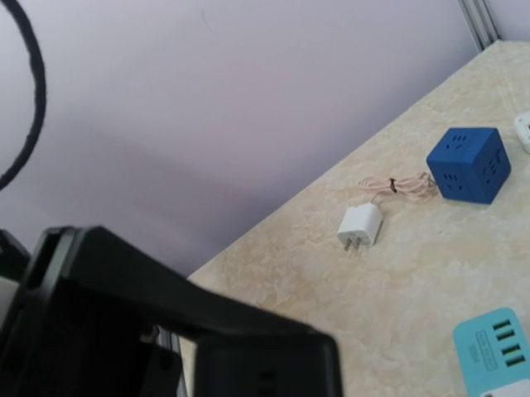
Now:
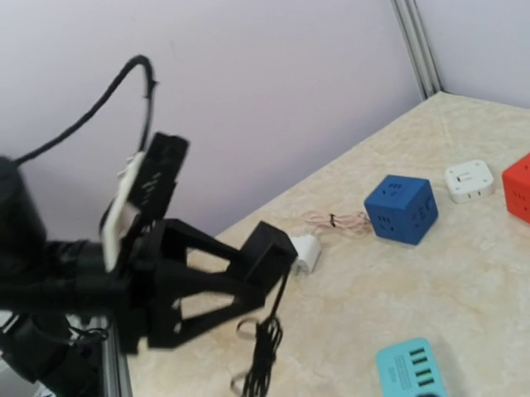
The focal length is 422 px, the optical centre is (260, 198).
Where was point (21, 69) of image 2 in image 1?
[50, 59]
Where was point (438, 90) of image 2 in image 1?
[495, 39]
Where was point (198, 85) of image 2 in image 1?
[235, 57]
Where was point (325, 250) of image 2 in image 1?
[386, 218]
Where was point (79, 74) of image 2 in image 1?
[109, 57]
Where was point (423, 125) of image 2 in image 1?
[483, 76]
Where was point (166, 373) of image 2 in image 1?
hidden
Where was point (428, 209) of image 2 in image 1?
[499, 162]
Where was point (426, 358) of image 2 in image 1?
[512, 332]
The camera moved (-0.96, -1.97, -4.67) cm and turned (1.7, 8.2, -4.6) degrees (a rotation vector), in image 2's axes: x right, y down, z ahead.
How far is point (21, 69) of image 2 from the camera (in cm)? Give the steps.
Match in image 1: (50, 59)
Lens distortion: too large to triangulate
Estimated depth ≈ 55.6 cm
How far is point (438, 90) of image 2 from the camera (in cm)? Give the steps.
Match in image 1: (495, 39)
Lens distortion: too large to triangulate
Estimated depth ≈ 79.0 cm
